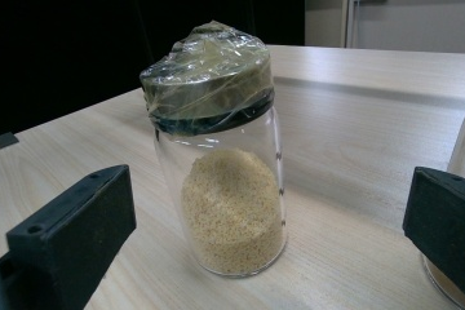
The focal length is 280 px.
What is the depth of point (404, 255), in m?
0.15
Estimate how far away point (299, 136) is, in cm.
27.4
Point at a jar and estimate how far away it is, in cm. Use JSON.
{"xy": [208, 85], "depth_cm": 9.8}
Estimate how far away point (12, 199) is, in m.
0.24
